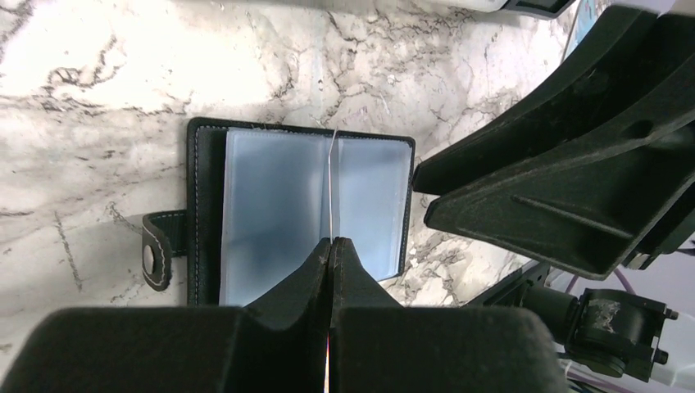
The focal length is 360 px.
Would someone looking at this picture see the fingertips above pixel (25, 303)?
Yes.
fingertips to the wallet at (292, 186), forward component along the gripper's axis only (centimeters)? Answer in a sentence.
Along the gripper's pointing direction, the wallet at (292, 186) lies ahead of the fingertips by 4.1 cm.
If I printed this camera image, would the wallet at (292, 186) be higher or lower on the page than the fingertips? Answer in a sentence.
In the camera image, the wallet at (292, 186) appears higher than the fingertips.
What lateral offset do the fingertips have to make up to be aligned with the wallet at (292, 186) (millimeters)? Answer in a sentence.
The left/right displacement of the wallet at (292, 186) relative to the tool tip is 22 mm left.
